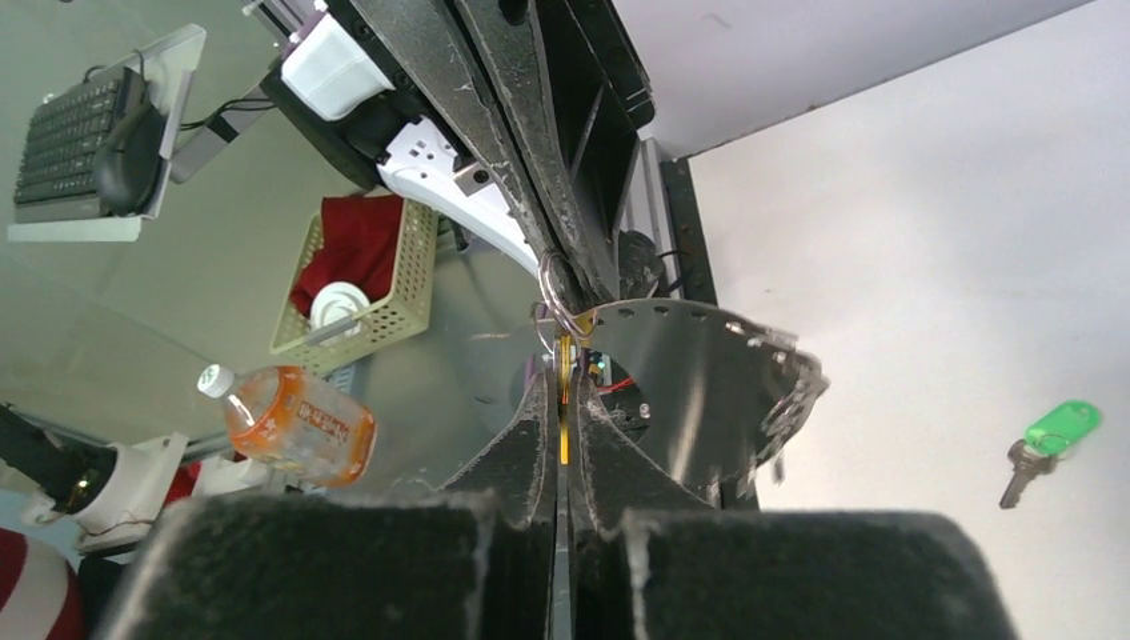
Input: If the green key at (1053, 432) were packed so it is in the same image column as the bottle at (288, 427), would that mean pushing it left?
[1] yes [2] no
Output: 1
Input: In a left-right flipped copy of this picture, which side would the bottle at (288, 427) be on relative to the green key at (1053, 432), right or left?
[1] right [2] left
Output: 1
